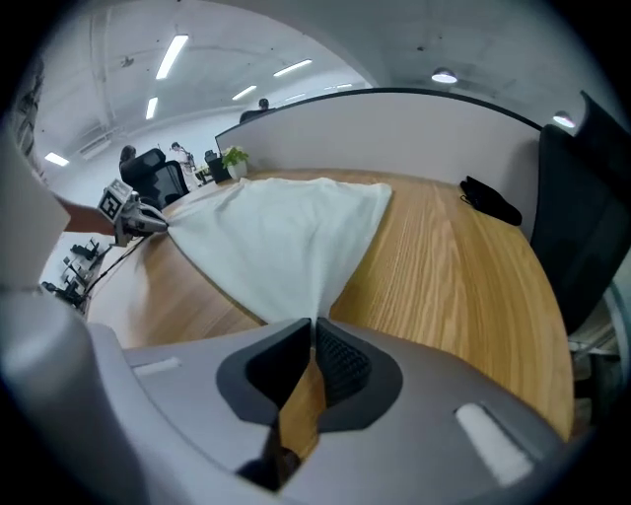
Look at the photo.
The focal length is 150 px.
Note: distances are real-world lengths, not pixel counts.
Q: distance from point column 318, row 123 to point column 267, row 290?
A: 524 mm
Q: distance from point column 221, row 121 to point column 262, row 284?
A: 6706 mm
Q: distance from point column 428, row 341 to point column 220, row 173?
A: 883 mm
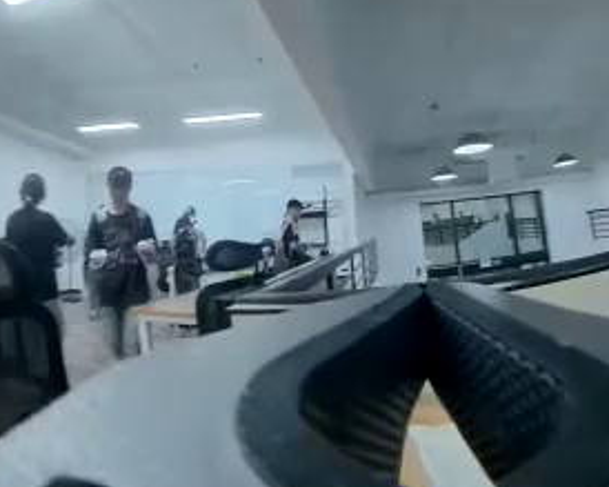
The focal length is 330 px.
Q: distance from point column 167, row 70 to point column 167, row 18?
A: 1224 mm
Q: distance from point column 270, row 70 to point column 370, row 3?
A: 2076 mm
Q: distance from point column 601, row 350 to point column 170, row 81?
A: 5884 mm
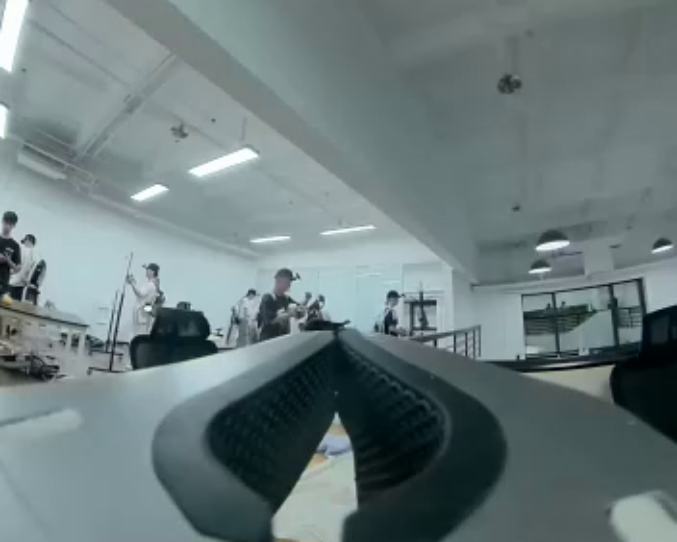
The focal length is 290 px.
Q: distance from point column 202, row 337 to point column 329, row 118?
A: 1447 mm
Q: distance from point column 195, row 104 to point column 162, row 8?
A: 2928 mm
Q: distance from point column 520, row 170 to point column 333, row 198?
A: 3510 mm
